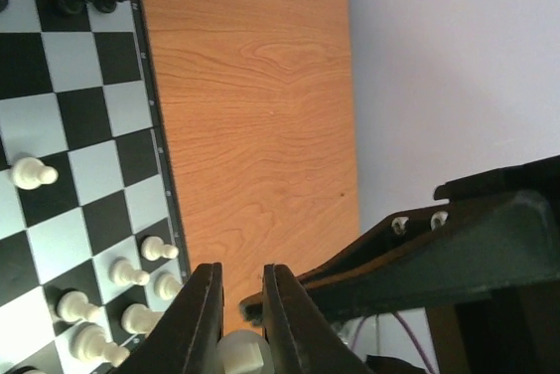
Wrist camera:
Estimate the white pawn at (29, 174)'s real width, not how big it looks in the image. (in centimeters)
1.5 centimeters
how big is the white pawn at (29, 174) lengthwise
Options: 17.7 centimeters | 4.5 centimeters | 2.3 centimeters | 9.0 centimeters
2.3 centimeters
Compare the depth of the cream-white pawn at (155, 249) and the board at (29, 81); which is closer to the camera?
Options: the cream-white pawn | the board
the board
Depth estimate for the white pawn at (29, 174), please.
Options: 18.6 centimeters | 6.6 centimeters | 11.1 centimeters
18.6 centimeters
